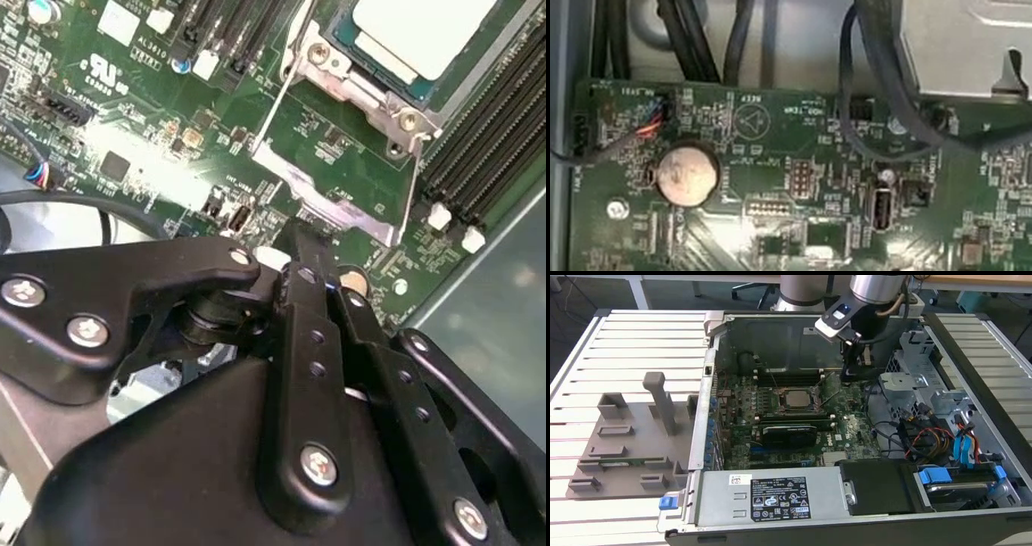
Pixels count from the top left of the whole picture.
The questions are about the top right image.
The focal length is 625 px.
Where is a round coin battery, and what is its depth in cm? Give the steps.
Location: (687, 175)
Opposite edges: (663, 197), (711, 149)
Apparent size = √((711 - 663)² + (197 - 149)²) = 68 px
Actual size ≈ 2.3 cm
Distance = focal length × actual size / apparent size = 625 × 2.3 / 68 = 21.1 cm
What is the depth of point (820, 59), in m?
0.229
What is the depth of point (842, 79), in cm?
20.4
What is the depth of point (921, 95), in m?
0.135
